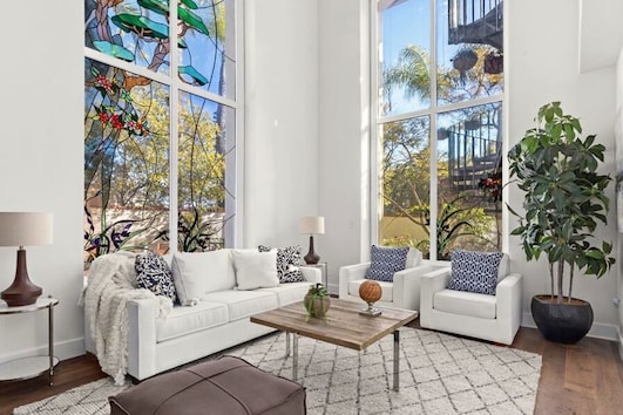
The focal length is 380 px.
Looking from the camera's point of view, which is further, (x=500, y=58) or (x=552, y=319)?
(x=500, y=58)

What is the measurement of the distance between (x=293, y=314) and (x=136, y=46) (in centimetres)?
307

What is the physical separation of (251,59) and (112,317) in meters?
3.57

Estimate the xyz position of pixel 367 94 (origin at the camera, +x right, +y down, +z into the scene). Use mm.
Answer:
(822, -1649, 5578)

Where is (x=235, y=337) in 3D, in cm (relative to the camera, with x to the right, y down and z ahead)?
(-66, 111, 318)

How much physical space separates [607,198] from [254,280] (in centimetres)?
326

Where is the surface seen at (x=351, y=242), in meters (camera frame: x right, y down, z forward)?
(0.58, 0.51, 5.46)

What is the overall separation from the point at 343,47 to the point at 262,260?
357 cm

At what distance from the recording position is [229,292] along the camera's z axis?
3.58 m

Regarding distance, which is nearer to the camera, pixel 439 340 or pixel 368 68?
pixel 439 340

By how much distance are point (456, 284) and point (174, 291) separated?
109 inches

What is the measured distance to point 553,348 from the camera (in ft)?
10.6

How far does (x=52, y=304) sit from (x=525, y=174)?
4.22 meters

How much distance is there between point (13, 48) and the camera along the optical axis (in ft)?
9.30

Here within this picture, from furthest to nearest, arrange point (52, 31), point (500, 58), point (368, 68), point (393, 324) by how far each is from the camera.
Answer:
point (368, 68) > point (500, 58) > point (52, 31) > point (393, 324)

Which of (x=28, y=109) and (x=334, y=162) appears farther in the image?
(x=334, y=162)

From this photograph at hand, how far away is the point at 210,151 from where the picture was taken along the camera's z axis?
15.0 feet

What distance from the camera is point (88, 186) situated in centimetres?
338

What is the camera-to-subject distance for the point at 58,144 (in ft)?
10.0

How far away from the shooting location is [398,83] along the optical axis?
5.38 metres

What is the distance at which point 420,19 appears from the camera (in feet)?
17.0

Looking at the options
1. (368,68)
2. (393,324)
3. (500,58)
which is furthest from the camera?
(368,68)

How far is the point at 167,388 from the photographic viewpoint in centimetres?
158
